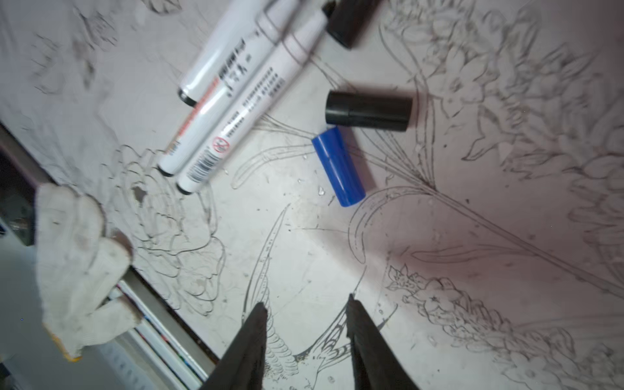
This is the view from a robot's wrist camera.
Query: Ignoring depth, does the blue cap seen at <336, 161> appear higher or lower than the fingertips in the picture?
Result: higher
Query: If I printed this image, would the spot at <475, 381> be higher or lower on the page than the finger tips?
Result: lower
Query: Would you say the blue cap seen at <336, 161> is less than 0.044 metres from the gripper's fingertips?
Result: nope
